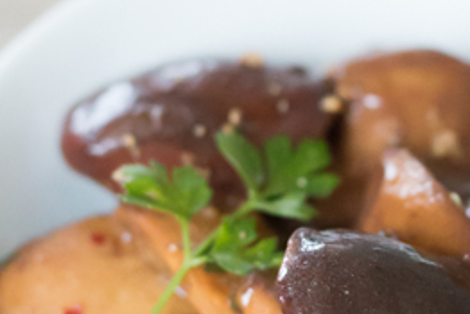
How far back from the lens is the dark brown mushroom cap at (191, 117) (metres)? Depth: 0.309 metres.
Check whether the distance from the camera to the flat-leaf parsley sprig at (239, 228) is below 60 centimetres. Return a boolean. true
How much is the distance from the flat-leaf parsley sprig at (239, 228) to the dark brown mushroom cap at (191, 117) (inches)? Somewhere around 1.1 inches.
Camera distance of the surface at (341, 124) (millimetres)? I'd estimate 326 millimetres.
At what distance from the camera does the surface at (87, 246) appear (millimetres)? It's about 303 millimetres away.
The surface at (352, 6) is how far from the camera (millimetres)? The depth is 365 millimetres.
